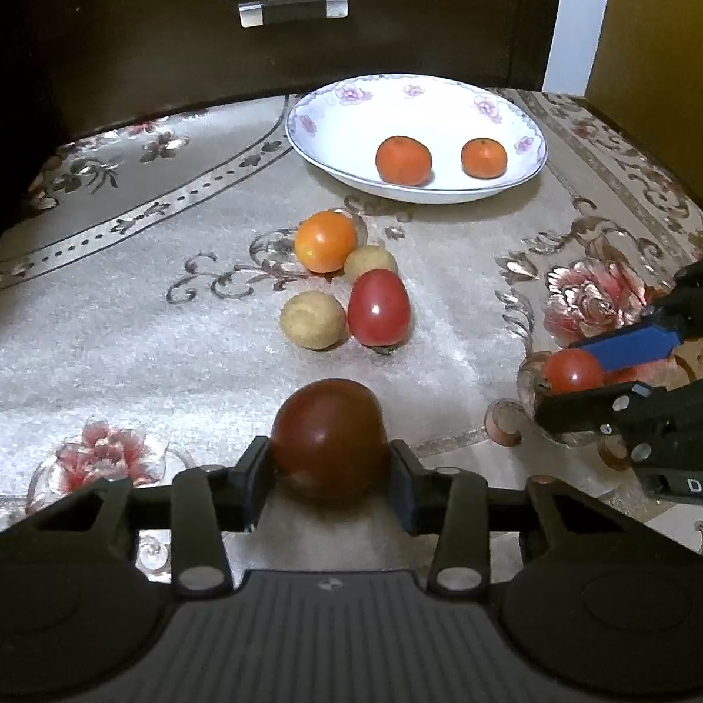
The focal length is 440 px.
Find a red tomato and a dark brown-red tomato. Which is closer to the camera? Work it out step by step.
Red tomato: at (379, 307), depth ≈ 18.3 cm
Dark brown-red tomato: at (329, 439), depth ≈ 12.8 cm
Compare the depths: 12.8 < 18.3
Closer: dark brown-red tomato
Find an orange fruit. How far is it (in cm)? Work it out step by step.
Location: (326, 242)
Edge pixels: (294, 251), (358, 234)
Apparent span = sqrt((358 - 294)^2 + (251 - 234)^2) = 66 px
Actual span ≈ 3.3 cm
Depth = focal length * actual span / apparent span = 440 * 3.3 / 66 = 22.0 cm
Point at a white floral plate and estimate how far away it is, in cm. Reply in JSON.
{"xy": [326, 109], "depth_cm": 30.2}
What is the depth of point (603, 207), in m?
0.259
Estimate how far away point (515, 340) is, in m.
0.199
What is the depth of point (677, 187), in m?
0.281
